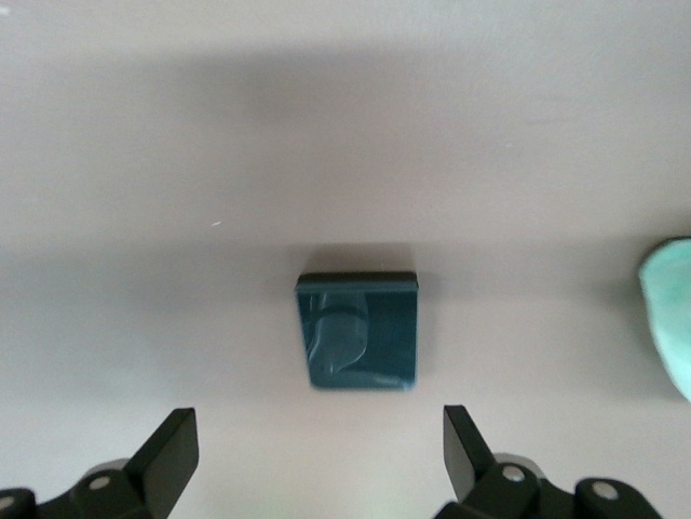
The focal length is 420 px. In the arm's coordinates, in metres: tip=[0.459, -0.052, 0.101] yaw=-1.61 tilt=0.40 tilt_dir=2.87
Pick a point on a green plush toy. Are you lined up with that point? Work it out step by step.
Green plush toy: pixel (665, 269)
Going straight down, the gripper lands at: (341, 293)
Offset right in the image ~ 0.168 m
Offset up in the image ~ 0.024 m
Image right, in the arm's axes = (cos(yaw), sin(yaw)) = (cos(-1.61), sin(-1.61)) = (-0.039, -0.999)
Image up, in the arm's axes = (-sin(yaw), cos(yaw)) = (0.999, -0.039)
Move = offset right * image right + offset up * image up = 0.168 * (-0.039, -0.999) + 0.024 * (0.999, -0.039) = (0.017, -0.169) m
Goal = tip + move = (0.459, -0.052) + (0.017, -0.169) = (0.476, -0.221) m
Distance to move = sqrt(0.017**2 + (-0.169)**2) = 0.170 m
Lined up (within 0.02 m)? 0.170 >= 0.02, so no
